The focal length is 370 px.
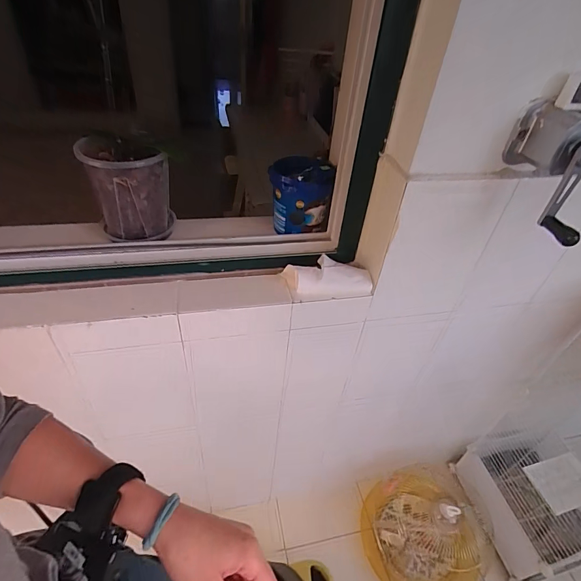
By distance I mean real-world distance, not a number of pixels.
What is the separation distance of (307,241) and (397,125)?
270 mm

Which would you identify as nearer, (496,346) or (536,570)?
(496,346)

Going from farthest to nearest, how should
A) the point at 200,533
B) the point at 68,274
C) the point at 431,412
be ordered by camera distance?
1. the point at 431,412
2. the point at 68,274
3. the point at 200,533

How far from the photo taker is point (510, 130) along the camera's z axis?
1.790 ft

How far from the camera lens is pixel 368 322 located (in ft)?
2.405

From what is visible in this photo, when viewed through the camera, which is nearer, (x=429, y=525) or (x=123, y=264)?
(x=123, y=264)

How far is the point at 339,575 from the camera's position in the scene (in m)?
1.128

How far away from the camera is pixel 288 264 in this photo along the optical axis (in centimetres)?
68.7

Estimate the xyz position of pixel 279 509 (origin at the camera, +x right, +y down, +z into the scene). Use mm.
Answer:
(-36, 735, 1229)

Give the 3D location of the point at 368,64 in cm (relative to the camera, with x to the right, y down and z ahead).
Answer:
(11.6, -33.5, 54.4)

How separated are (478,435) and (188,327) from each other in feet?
3.550

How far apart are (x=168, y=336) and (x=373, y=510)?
1022mm

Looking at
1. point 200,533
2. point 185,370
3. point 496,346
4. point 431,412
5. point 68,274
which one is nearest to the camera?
point 200,533

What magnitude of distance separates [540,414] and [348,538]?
2.473 ft

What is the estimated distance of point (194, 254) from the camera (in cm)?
69.7

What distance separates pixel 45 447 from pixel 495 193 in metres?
0.690

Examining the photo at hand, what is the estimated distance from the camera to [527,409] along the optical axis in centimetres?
118.6

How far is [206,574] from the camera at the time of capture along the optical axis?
30.3 centimetres

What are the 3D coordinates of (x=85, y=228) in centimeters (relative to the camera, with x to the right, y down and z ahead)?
(-40.6, -12.2, 72.4)

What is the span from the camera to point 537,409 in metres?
1.197

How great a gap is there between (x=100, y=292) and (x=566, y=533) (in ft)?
4.729

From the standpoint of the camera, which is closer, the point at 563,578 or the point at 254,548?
the point at 254,548

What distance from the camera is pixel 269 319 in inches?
26.04
